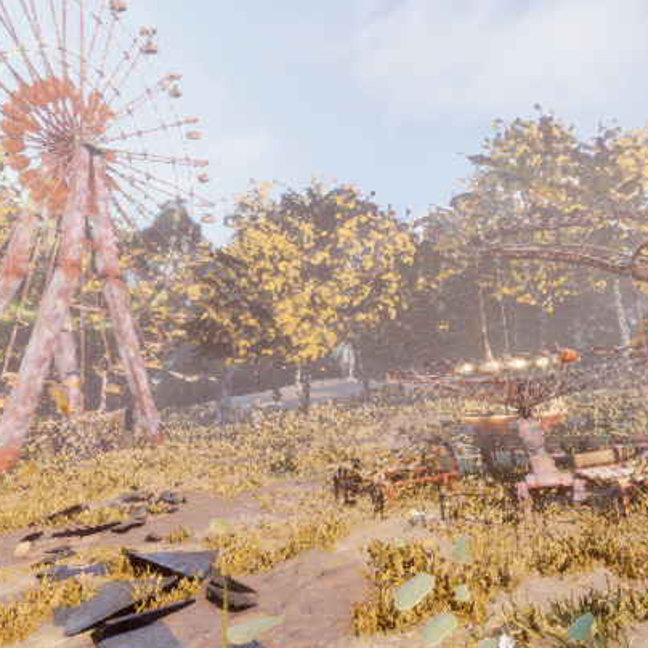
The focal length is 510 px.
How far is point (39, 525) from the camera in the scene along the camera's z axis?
20114mm

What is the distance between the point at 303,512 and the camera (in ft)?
52.6

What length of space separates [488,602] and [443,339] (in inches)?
2819

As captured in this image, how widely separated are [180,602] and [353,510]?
6.17 m

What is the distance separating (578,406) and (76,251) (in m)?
43.7

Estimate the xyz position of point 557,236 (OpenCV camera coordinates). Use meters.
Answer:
(31.11, -11.71, 63.78)

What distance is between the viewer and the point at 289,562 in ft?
37.9

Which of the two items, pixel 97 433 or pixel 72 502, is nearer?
pixel 72 502

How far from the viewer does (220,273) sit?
158ft

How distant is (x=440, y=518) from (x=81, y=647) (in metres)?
8.00

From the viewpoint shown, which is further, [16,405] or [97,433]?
[97,433]

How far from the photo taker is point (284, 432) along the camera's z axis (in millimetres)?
49596

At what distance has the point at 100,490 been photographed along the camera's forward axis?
2614cm

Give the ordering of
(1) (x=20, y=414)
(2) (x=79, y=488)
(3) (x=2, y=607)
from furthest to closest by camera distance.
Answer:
(1) (x=20, y=414) → (2) (x=79, y=488) → (3) (x=2, y=607)

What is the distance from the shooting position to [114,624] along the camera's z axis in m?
9.41

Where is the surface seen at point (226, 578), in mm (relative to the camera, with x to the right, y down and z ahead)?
(-1789, 4897, 11056)

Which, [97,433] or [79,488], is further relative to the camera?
[97,433]

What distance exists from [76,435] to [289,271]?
72.2 ft

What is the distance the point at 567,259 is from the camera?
35.7m

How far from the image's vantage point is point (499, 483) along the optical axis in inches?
658

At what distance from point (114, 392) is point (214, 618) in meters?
45.1

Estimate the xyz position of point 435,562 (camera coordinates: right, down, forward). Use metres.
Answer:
(2.13, 4.32, 9.82)

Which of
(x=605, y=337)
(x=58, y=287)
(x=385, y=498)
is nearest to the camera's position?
(x=385, y=498)
